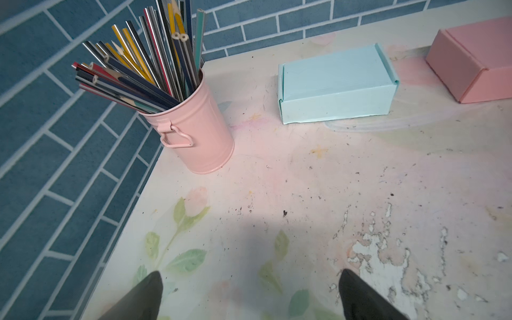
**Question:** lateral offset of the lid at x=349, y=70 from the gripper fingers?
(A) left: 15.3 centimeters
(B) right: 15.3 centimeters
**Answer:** B

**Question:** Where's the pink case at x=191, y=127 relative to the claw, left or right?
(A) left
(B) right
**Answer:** A

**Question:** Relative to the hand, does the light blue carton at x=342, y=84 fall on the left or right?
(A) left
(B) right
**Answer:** B

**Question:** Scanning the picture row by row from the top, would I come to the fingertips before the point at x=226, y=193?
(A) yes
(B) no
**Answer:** B

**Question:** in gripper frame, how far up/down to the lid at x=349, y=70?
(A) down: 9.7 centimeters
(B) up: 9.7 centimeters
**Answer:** B

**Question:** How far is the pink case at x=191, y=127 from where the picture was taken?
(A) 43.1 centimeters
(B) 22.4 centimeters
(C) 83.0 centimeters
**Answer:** B

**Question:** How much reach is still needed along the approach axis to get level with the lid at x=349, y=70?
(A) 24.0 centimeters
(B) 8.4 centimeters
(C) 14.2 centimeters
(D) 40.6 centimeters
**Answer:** A

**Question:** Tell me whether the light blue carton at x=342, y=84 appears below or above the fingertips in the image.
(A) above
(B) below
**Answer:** A

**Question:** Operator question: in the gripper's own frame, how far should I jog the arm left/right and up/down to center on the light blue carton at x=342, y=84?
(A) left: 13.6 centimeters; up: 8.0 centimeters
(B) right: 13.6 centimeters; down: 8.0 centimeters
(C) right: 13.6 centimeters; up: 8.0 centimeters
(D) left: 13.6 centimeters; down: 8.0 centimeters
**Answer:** C

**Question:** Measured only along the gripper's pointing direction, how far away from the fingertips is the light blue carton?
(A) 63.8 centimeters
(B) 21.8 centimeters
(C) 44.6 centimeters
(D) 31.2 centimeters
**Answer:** B

